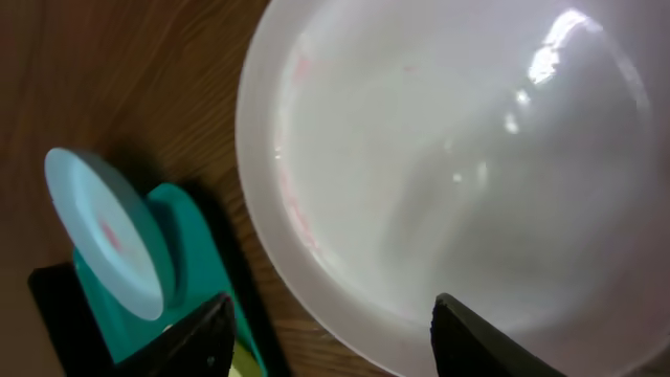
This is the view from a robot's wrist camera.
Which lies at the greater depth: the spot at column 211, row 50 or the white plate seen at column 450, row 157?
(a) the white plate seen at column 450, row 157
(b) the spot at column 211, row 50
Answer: (b)
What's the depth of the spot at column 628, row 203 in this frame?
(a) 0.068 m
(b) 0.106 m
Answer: (b)
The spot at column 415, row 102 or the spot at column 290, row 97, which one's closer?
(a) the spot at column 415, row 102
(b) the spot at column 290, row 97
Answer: (a)
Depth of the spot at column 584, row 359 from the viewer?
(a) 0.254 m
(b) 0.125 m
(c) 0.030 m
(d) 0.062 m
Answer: (b)
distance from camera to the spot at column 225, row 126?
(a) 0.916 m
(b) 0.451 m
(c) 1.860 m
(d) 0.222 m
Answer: (d)
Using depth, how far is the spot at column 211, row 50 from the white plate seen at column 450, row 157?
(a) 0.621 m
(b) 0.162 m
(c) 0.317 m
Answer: (b)
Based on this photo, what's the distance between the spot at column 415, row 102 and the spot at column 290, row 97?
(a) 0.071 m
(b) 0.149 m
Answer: (a)
